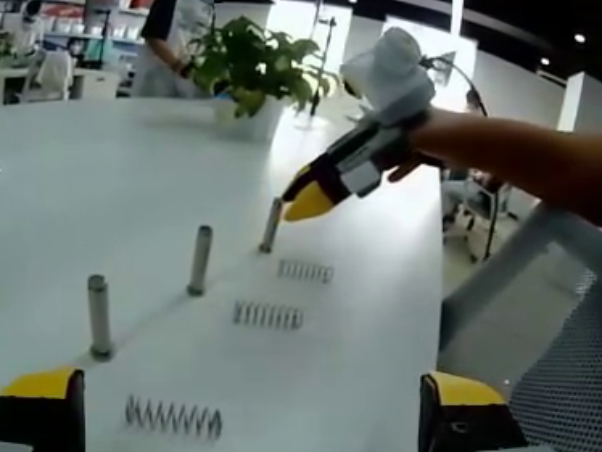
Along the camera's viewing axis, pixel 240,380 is 20 cm out.
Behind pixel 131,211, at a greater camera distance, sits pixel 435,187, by 62 cm.
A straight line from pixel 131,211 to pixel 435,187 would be 87 cm long.
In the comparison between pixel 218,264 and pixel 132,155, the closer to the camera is pixel 218,264.
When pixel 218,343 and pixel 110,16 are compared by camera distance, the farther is pixel 110,16.
